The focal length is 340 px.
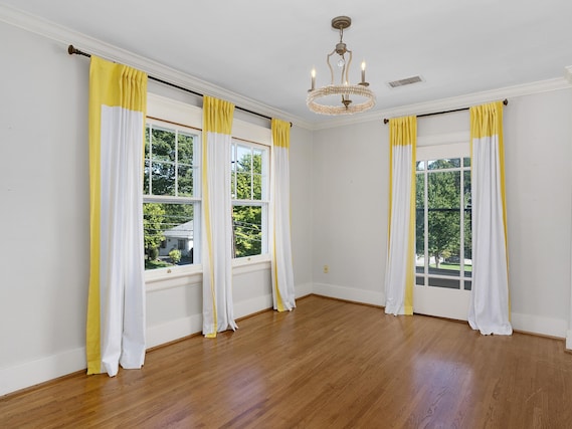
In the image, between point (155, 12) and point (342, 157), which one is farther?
point (342, 157)

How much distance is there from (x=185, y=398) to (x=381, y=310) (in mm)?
3111

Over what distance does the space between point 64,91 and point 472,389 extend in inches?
163

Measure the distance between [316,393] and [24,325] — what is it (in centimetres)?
232

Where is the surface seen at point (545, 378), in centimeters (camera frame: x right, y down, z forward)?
(220, 139, 282)

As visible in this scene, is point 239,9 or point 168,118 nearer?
point 239,9

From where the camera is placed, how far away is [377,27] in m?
2.73

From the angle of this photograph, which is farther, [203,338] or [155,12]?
[203,338]

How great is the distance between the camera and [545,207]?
3800 mm

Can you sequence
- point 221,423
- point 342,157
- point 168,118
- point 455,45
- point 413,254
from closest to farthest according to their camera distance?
point 221,423 < point 455,45 < point 168,118 < point 413,254 < point 342,157

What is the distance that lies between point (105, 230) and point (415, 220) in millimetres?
3756

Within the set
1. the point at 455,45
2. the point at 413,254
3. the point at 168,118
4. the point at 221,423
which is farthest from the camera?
the point at 413,254

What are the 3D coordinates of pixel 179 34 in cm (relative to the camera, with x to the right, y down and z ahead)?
(-90, -153, 294)

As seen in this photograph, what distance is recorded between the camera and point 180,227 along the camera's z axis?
3889 millimetres

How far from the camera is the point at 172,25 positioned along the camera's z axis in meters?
2.81

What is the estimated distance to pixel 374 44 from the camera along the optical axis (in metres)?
3.01

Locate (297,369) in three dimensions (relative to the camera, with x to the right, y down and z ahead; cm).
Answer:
(10, 138, 305)

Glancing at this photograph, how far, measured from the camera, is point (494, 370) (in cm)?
298

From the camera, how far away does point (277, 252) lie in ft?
15.9

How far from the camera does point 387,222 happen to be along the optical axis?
494 centimetres

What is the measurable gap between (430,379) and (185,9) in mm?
3526

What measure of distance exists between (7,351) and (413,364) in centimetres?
333

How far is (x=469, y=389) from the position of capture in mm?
2663
